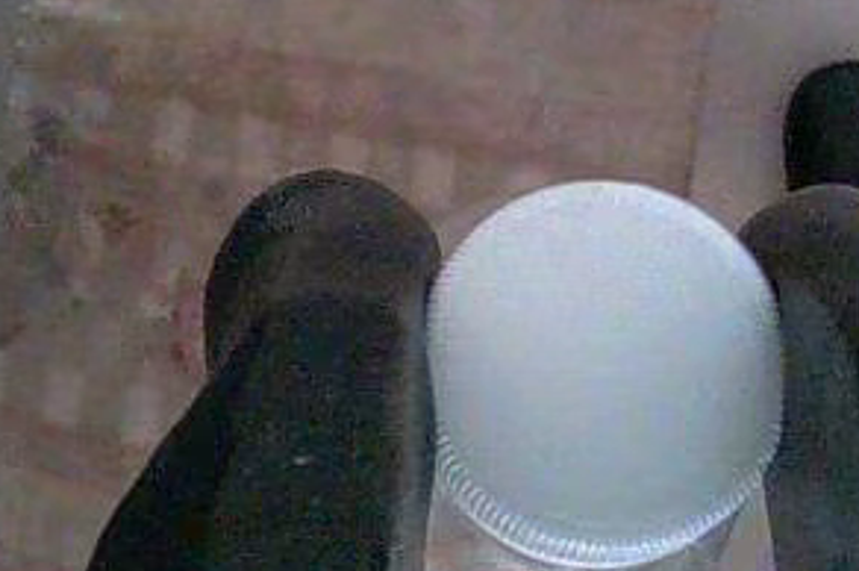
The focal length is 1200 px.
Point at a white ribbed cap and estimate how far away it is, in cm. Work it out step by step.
Location: (604, 325)
Edge pixels: (606, 183), (606, 563)
Size in the image = 563 - 183 = 380 px
True size ~ 2.8 cm
Distance from the camera = focal length * true size / size in the image = 1200 * 2.8 / 380 = 8.8 cm
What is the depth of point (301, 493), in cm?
6.1
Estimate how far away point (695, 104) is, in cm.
64.0
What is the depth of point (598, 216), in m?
0.091
